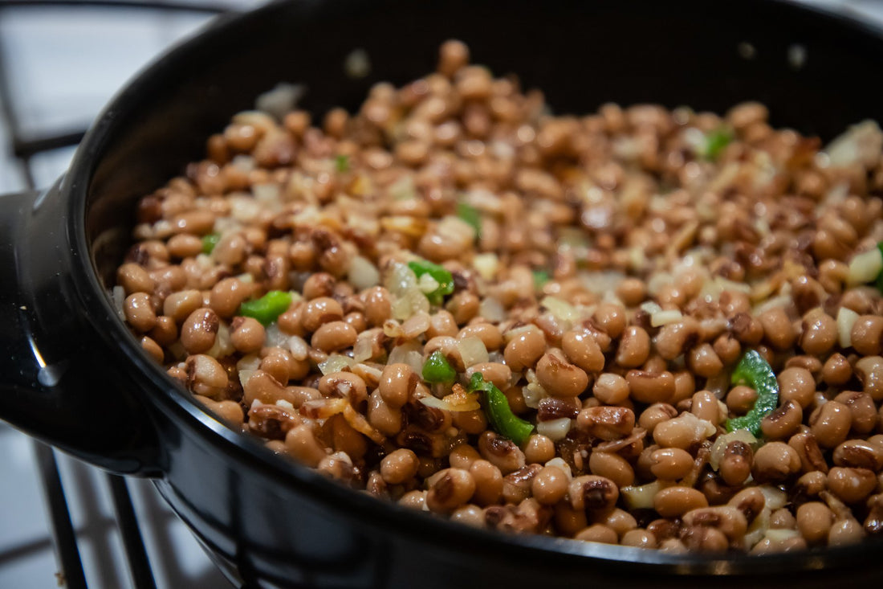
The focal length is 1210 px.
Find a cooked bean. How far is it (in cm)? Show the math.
Pixel: (561, 377)
Edge pixels: (537, 364), (584, 389)
Apparent size = sqrt((584 - 537)^2 + (389 - 364)^2) = 53 px
True size: about 1.2 cm
Distance from the camera = focal length * true size / apparent size = 1210 * 1.2 / 53 = 27.4 cm
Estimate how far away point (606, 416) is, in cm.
26.3
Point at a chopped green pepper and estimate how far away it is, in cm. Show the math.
Pixel: (760, 385)
Edge pixels: (754, 436), (758, 352)
Apparent size = sqrt((758 - 754)^2 + (436 - 352)^2) = 84 px
True size: about 1.9 cm
Distance from the camera = focal length * true size / apparent size = 1210 * 1.9 / 84 = 27.4 cm
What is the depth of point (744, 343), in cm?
28.6
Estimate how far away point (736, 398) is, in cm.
27.6
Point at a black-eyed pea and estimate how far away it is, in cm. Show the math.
Pixel: (720, 520)
Edge pixels: (685, 513), (747, 526)
Apparent size = sqrt((747 - 685)^2 + (526 - 513)^2) = 63 px
True size: about 1.3 cm
Distance from the camera = focal length * true size / apparent size = 1210 * 1.3 / 63 = 25.0 cm
